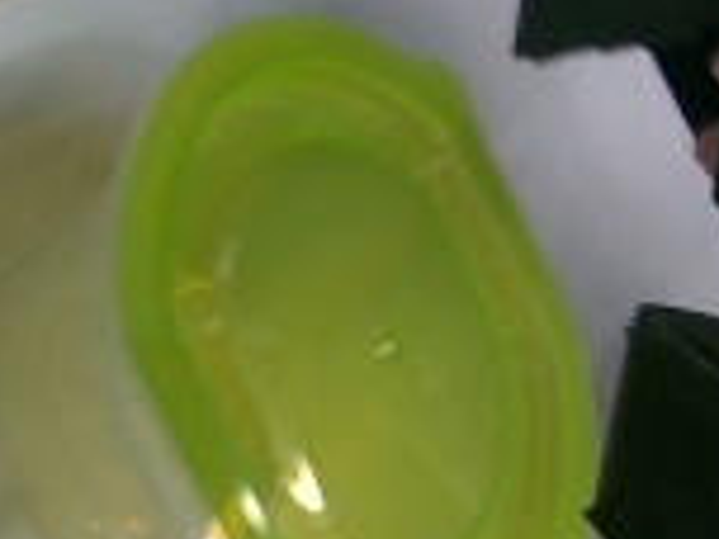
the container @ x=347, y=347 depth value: 15 cm.
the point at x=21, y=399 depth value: 17 cm.
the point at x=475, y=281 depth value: 19 cm.
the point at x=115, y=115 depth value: 21 cm.
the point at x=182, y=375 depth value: 12 cm.
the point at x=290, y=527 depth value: 13 cm.
